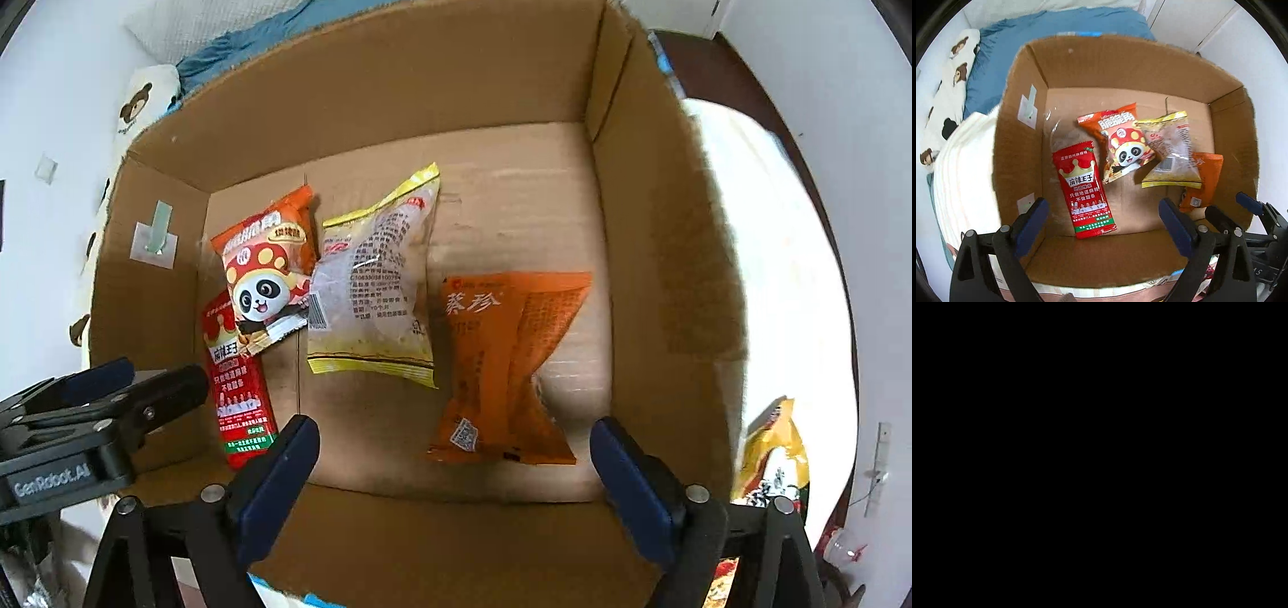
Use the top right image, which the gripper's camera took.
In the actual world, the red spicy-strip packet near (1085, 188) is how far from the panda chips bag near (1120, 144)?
About 76 mm
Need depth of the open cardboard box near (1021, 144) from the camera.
About 134 mm
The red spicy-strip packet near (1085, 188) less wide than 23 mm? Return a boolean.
False
